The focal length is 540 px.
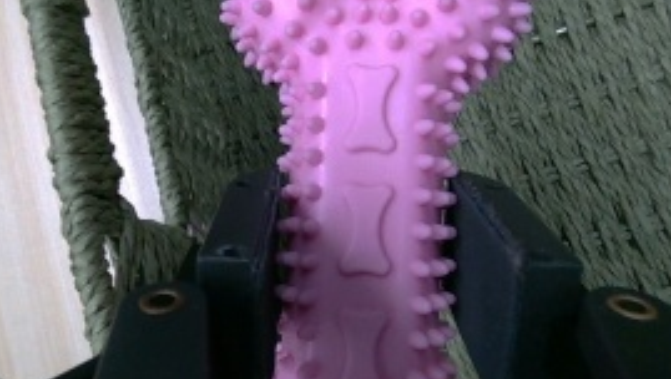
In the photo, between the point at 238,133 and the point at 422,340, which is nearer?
the point at 422,340

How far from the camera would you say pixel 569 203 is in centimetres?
19.9

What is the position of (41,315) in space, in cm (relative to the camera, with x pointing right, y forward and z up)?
(-13.2, 23.7, -5.7)

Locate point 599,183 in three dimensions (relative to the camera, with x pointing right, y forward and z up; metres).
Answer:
(0.094, 0.198, 0.002)

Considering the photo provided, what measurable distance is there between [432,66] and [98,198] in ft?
0.240

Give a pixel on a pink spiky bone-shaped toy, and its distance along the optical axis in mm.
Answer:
[367,123], 77 mm

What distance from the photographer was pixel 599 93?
0.201 meters

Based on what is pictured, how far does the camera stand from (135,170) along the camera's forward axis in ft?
0.778

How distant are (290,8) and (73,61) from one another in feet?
0.200

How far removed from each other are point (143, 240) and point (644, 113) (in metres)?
0.176

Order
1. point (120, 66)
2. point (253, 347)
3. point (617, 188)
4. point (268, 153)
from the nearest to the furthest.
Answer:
1. point (253, 347)
2. point (617, 188)
3. point (268, 153)
4. point (120, 66)

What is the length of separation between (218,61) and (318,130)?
0.163 meters

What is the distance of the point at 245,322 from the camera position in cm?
6.6

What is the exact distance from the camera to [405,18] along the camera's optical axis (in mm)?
79

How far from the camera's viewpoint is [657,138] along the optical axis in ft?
0.645

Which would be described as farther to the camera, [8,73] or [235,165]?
[8,73]

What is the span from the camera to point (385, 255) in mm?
75

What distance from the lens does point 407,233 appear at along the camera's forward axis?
76mm
